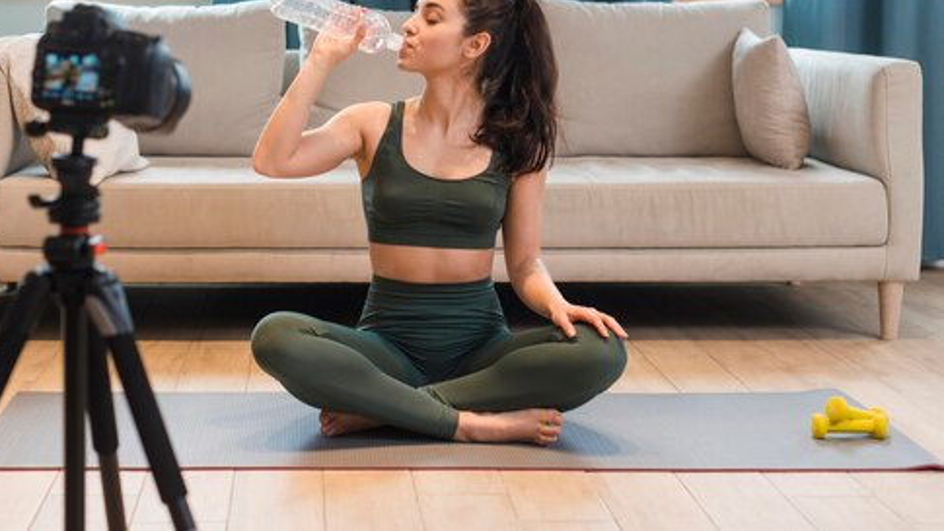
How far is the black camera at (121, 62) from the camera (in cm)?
155.5
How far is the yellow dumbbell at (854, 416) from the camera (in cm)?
282.8
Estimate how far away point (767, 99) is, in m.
3.932
